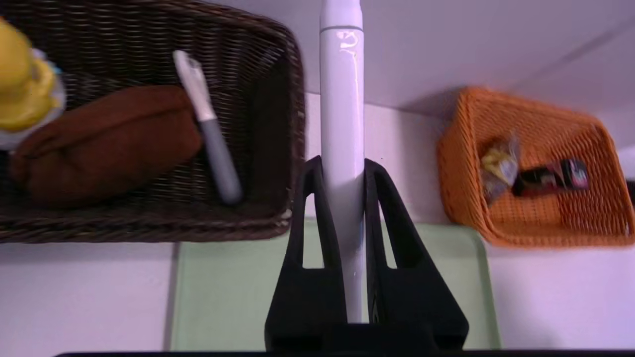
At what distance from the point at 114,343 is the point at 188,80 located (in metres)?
0.24

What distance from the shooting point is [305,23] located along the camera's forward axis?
320 millimetres

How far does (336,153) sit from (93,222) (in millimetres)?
180

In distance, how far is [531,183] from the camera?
0.43 meters

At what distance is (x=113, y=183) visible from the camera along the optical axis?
24.8 centimetres

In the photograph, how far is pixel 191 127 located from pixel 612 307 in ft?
2.22

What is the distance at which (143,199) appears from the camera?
12.03 inches

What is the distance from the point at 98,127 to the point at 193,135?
74 mm

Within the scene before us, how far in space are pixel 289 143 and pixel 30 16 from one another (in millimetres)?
236

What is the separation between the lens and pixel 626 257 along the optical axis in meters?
0.56

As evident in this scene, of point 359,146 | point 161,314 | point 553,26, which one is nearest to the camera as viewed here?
point 359,146

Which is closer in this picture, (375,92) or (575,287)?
(375,92)

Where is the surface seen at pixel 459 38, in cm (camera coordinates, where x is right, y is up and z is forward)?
(15.0, 14.3, 33.0)

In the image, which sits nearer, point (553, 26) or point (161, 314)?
point (161, 314)

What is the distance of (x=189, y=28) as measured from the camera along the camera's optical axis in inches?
11.15

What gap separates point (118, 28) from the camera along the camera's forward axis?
0.28 meters

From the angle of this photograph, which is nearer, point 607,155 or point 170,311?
point 170,311

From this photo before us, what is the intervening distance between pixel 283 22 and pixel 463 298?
0.39 m

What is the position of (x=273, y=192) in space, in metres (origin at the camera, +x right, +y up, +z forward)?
(-0.037, -0.015, 0.285)

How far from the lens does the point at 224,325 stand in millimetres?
303

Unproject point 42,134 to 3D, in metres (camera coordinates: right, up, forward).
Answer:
(-0.187, 0.029, 0.218)

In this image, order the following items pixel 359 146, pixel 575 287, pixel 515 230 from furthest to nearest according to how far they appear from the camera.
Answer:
pixel 575 287, pixel 515 230, pixel 359 146

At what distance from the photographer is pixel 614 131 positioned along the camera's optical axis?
54.1cm
